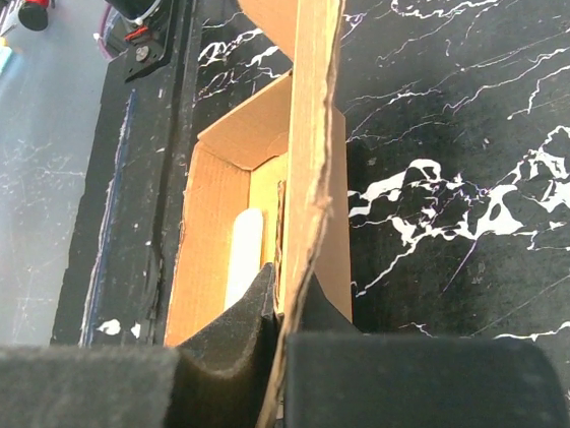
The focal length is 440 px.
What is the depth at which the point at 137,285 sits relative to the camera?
379 millimetres

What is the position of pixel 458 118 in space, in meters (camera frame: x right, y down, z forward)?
(0.103, -0.057, 0.256)

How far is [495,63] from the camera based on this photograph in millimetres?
254

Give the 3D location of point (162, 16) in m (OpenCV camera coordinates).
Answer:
(-0.140, -0.225, 0.513)

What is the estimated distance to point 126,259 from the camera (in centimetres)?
40.0

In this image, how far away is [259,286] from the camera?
11.9 centimetres

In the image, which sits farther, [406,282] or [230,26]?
[230,26]

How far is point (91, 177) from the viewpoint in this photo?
0.483 metres

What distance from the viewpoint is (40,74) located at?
692 mm

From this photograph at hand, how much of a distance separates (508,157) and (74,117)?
20.39 inches

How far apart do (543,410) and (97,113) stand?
572mm

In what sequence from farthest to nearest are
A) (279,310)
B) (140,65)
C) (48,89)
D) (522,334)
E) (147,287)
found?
1. (48,89)
2. (140,65)
3. (147,287)
4. (522,334)
5. (279,310)

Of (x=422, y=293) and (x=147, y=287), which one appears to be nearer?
(x=422, y=293)

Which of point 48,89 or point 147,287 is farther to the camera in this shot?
point 48,89

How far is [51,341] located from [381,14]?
402 millimetres

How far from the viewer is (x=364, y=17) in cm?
33.1

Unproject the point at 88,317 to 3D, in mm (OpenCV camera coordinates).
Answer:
(-172, 92, 395)

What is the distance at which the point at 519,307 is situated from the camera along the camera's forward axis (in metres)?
0.202

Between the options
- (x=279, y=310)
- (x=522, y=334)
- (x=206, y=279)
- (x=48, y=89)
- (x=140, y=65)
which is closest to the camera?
(x=279, y=310)

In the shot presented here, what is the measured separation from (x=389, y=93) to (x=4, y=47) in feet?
2.626

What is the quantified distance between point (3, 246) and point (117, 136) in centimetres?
21.3

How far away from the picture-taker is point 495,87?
0.817 ft

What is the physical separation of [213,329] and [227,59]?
372 mm
